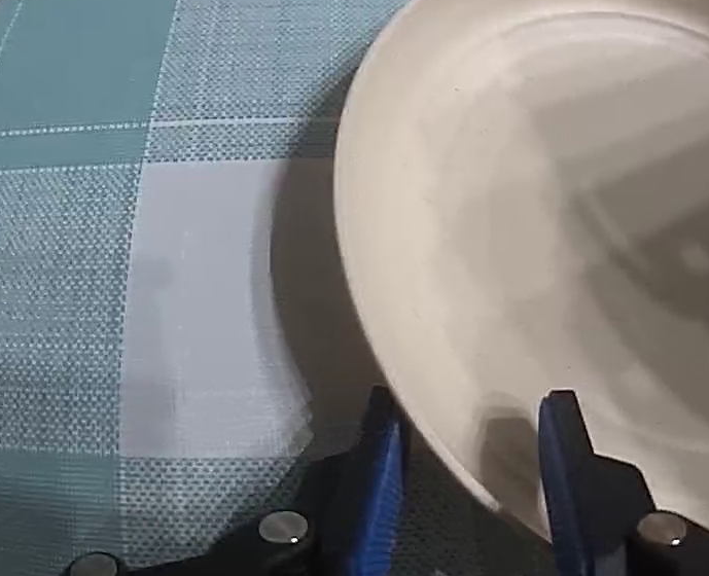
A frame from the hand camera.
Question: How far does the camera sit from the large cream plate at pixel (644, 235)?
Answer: 15 centimetres

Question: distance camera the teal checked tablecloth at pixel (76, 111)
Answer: 20 centimetres

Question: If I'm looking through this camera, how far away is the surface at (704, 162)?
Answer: 15 centimetres

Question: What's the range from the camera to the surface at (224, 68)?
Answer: 21 centimetres

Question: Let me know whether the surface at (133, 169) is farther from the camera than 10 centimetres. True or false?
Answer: True

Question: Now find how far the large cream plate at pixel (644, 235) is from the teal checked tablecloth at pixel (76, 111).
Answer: 19 centimetres

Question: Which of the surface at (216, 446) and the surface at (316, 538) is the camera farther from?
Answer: The surface at (216, 446)

